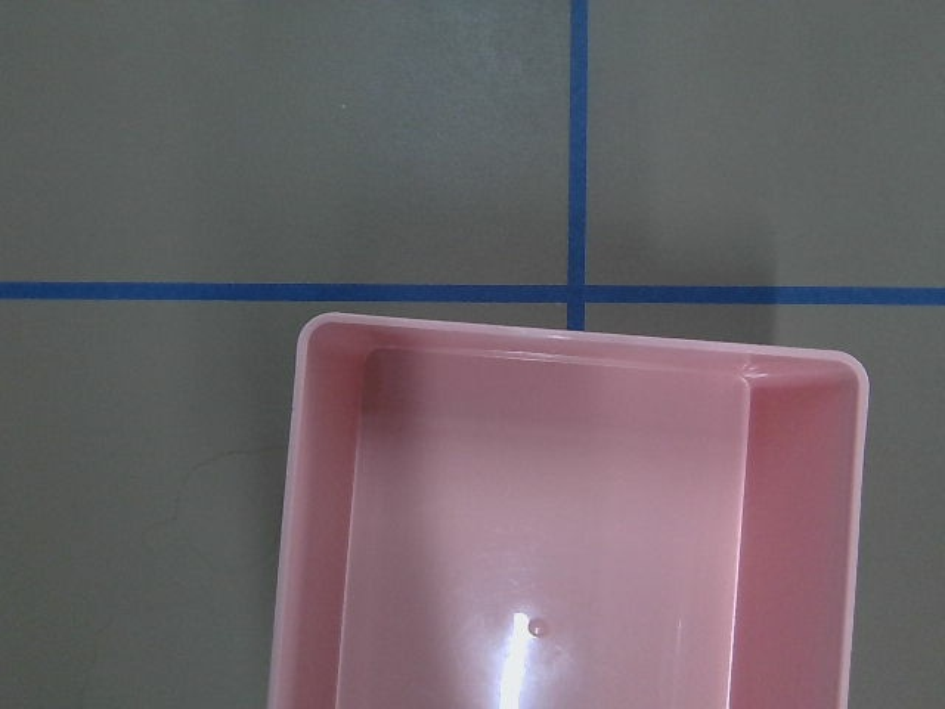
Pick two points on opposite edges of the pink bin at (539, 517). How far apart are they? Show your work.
True size ≈ 24.6 cm
Edges: (285, 509), (856, 553)
Size in pixels = √((856 - 285)² + (553 - 509)²) = 573 px
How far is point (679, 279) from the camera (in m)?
0.397
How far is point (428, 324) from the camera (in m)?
0.296
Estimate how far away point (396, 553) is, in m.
0.395
